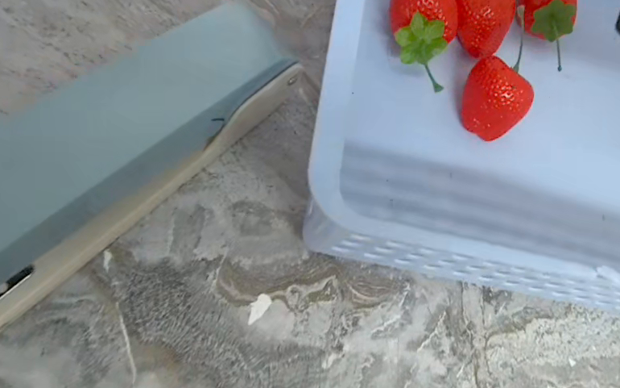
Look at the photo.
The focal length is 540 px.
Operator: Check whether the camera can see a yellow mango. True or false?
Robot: false
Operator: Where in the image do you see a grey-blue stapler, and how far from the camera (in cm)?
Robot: (69, 167), 19.6cm
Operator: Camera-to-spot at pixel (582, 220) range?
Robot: 29.8cm
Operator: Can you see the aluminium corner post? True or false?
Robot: false
